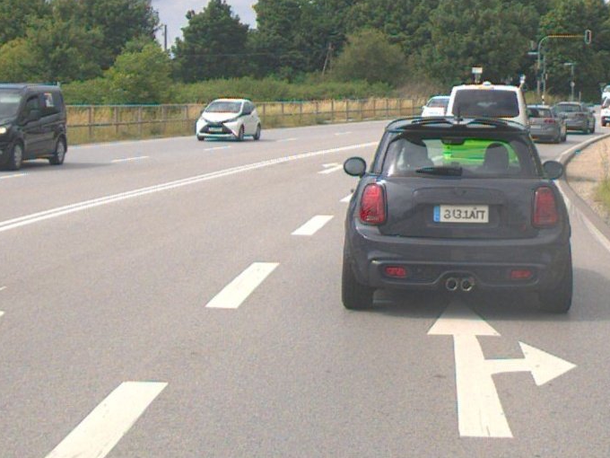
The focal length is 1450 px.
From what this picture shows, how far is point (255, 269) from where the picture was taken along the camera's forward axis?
533 inches

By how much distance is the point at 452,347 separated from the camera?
944cm

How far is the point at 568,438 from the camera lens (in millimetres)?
6871

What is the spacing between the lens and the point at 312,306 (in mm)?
11197

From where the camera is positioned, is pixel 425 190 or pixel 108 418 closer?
pixel 108 418

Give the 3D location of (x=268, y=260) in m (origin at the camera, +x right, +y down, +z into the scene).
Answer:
(-0.35, 0.30, 14.38)

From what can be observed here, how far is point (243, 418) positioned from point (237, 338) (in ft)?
7.71

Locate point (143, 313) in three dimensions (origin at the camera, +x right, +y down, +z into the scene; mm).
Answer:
(-1183, 585, 10780)

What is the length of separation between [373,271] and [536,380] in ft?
6.83

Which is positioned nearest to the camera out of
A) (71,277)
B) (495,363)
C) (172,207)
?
(495,363)

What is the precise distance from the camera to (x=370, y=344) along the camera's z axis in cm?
955

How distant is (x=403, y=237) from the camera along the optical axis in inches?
401

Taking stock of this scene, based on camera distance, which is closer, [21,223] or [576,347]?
[576,347]

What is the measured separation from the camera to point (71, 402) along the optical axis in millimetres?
7613

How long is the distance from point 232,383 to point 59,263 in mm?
6124

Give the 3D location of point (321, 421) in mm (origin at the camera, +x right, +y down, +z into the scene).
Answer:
(84, 894, 7200)

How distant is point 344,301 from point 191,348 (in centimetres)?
262

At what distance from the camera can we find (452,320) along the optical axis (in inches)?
417

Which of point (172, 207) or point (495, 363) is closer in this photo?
point (495, 363)

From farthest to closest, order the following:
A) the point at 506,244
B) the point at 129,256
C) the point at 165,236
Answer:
the point at 165,236 → the point at 129,256 → the point at 506,244

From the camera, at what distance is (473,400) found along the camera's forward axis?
7707 mm

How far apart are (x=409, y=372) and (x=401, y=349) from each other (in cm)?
89

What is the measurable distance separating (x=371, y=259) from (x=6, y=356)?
267 centimetres
